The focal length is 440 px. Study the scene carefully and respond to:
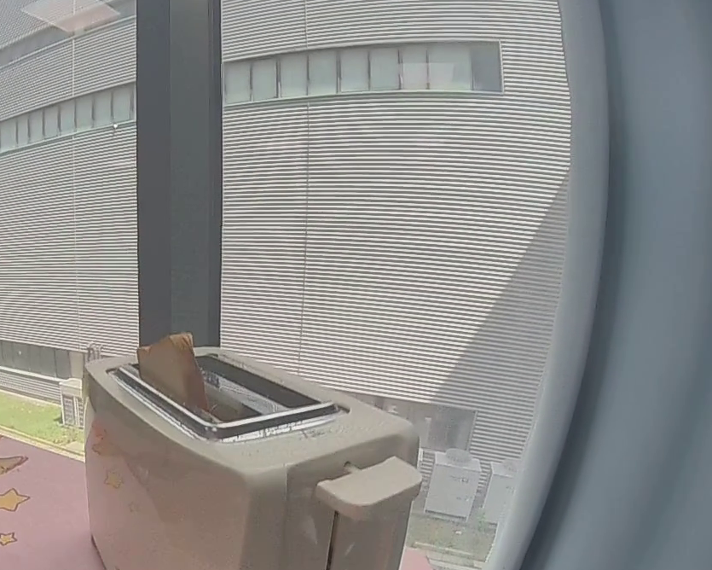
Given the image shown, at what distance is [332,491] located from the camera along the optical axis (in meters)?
0.162

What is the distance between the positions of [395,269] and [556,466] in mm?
348

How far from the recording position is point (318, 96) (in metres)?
0.699

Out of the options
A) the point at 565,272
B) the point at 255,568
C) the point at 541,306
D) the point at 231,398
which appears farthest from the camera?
the point at 541,306

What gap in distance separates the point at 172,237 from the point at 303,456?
572mm

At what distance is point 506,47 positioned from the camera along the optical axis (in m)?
0.651

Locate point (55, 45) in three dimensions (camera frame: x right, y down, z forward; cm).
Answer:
(-58.8, -56.6, 78.3)

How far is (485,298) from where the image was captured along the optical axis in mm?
678

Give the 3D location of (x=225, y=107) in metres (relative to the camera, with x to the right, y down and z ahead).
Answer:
(-0.197, -0.302, 0.718)

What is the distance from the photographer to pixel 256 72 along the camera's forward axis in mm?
709

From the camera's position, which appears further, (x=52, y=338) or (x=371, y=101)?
(x=52, y=338)

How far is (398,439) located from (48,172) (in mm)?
945

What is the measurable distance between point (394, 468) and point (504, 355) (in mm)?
517

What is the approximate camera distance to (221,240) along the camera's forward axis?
757 millimetres

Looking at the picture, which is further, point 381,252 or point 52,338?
point 52,338

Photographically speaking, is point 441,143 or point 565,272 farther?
point 441,143

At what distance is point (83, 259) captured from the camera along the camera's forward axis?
0.799 metres

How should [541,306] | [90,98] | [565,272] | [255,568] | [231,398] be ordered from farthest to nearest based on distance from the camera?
[90,98]
[541,306]
[565,272]
[231,398]
[255,568]

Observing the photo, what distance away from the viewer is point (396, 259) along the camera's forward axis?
0.696 metres

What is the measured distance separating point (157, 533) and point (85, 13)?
1.021 meters

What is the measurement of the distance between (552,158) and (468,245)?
171 mm

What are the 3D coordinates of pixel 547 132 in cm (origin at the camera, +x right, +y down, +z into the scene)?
(27.5, -21.3, 64.6)

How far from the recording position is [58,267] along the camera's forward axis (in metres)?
0.814
